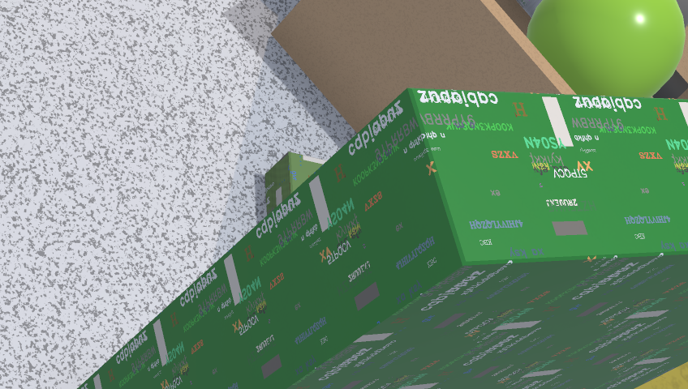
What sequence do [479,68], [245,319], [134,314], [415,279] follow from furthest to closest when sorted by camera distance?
[479,68], [134,314], [245,319], [415,279]

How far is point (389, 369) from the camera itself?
44.0cm

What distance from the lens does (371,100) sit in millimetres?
721

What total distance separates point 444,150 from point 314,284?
67 mm

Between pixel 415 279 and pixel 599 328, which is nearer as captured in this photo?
pixel 415 279

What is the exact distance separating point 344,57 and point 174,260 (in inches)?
5.73

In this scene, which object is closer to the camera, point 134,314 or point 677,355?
point 677,355

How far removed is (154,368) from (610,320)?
162 mm

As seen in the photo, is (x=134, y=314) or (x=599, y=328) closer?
(x=599, y=328)

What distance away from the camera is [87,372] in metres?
0.60

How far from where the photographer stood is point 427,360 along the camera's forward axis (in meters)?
0.44

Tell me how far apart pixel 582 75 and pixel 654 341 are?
0.21 metres

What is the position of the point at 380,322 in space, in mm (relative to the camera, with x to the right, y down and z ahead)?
(10, 35, 388)

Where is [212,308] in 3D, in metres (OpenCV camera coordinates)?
(-0.043, 0.038, 0.466)

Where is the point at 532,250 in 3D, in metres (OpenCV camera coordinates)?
(0.050, 0.015, 0.373)

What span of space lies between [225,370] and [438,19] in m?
0.27

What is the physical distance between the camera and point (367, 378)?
0.45 metres

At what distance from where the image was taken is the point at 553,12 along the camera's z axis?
2.265ft

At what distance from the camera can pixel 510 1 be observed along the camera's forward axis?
2.784ft

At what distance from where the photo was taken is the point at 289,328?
0.43m

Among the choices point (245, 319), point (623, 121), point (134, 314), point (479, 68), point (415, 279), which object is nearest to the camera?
point (415, 279)

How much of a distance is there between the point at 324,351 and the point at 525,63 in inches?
10.97

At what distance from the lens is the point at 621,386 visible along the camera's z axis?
0.57m
